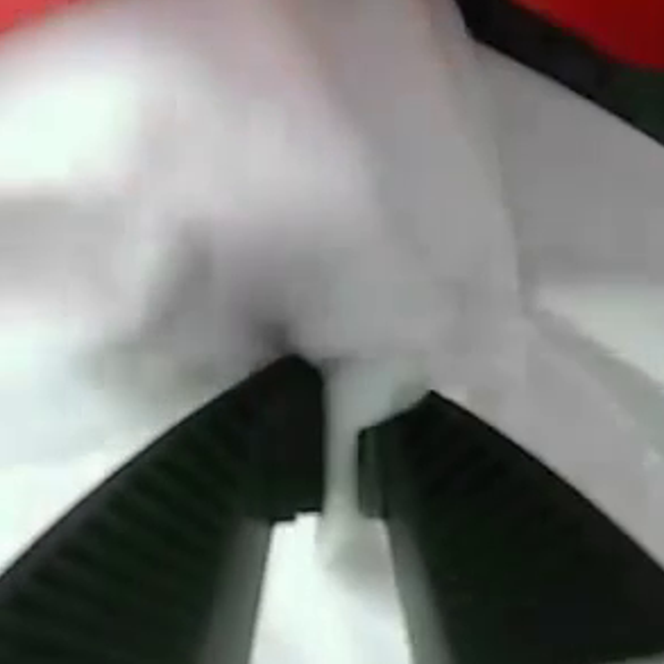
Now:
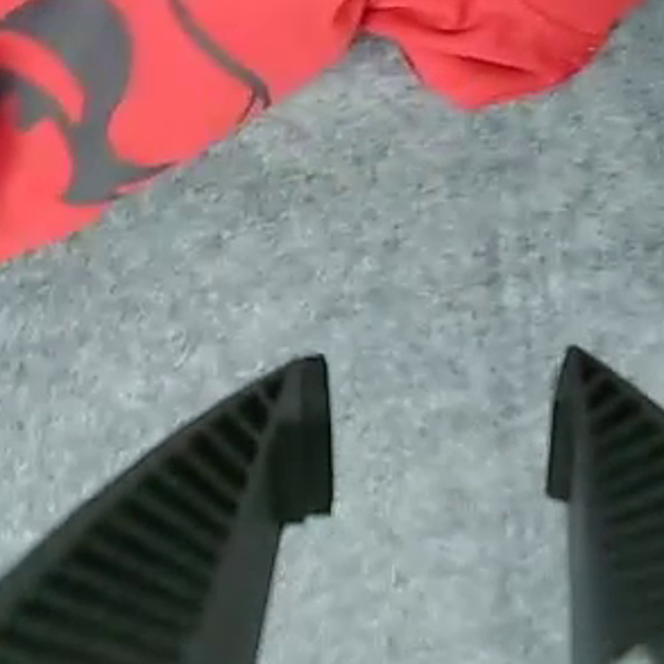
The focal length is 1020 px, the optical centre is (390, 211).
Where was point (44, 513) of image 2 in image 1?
hidden
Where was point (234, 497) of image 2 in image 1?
on the gripper
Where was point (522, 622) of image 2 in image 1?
out of view
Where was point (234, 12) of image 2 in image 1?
out of view
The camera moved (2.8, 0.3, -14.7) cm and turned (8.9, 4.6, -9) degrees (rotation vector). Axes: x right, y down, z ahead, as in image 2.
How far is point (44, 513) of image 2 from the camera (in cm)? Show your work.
Match in image 1: hidden, so can't triangulate
Depth ≈ 30.7 cm
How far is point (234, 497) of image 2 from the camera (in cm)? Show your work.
Match in image 1: it moves with the camera, so can't triangulate
Depth ≈ 10.4 cm
